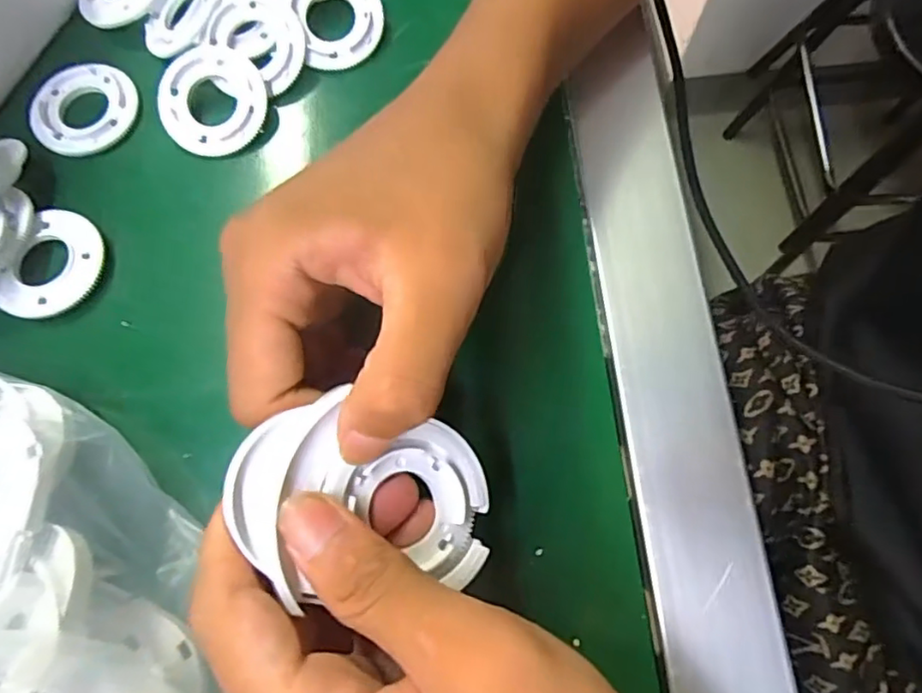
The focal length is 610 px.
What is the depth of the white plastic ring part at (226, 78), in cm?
24.9
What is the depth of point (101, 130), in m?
0.248
